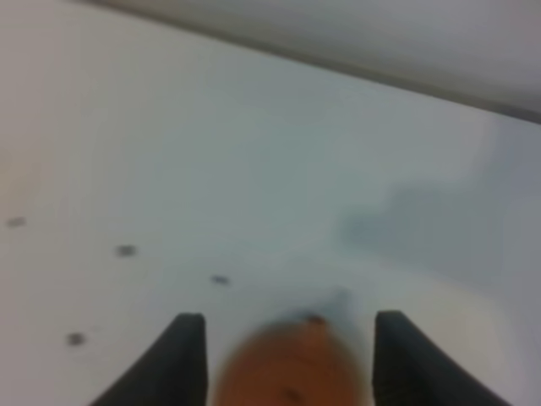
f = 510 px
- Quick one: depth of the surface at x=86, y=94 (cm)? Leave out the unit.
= 43.2
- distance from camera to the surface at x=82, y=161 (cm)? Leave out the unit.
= 41.4
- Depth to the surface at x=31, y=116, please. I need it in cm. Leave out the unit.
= 43.0
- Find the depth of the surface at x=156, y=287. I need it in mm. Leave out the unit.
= 381
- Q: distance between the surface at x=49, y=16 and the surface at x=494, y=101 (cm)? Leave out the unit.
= 39.3
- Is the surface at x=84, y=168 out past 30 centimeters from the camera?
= Yes.
